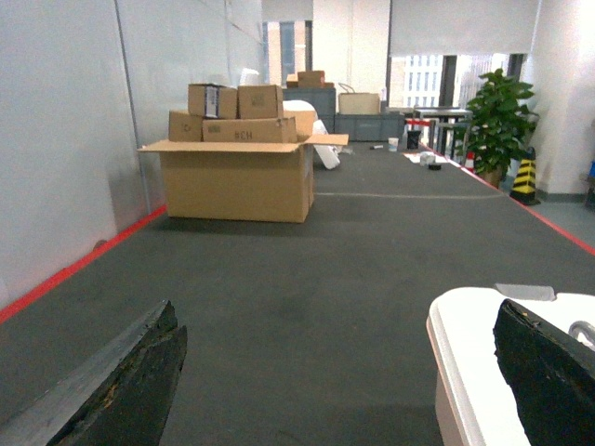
Q: Report the depth value at pixel (239,367).
A: 13.9 centimetres B: 28.2 centimetres C: 6.8 centimetres D: 57.2 centimetres
A: D
Q: Depth reading at pixel (133,178)?
A: 120.5 centimetres B: 201.6 centimetres C: 72.0 centimetres
A: A
Q: Next: pixel (211,103) or pixel (506,268), which is closer to the camera?
A: pixel (506,268) B: pixel (211,103)
A: A
Q: Pixel (130,126): more than 170 centimetres from the lens or not?
A: No B: Yes
A: A
Q: Does the gap between the lens and pixel (523,250) exceed 42 centimetres?
A: No B: Yes
A: B
Q: Where along the depth axis is pixel (418,246), counting from the camera?
A: 101.5 centimetres B: 190.5 centimetres C: 357.6 centimetres
A: A
Q: If I drew a straight line from pixel (133,178) to pixel (211,103), how long would it be?
A: 24.9 centimetres B: 35.1 centimetres C: 12.5 centimetres D: 17.7 centimetres
A: B
